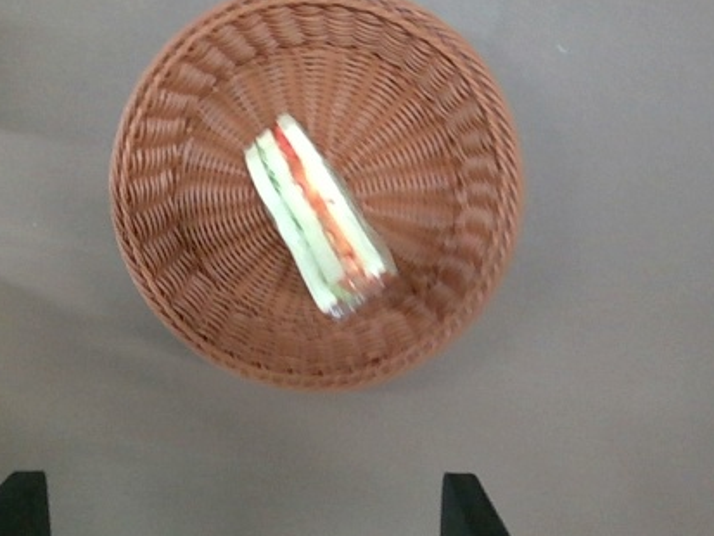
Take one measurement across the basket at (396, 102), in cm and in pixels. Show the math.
True size ≈ 29.1 cm
Edges: (111, 185), (519, 185)
Size in the image = 519 - 111 = 408 px
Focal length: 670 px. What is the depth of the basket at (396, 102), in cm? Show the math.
Distance = focal length * true size / size in the image = 670 * 29.1 / 408 = 47.8 cm
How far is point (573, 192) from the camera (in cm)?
52.4
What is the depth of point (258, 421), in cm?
58.3
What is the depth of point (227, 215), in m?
0.529
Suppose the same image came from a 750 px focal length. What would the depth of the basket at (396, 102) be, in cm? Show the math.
Distance = focal length * true size / size in the image = 750 * 29.1 / 408 = 53.5 cm
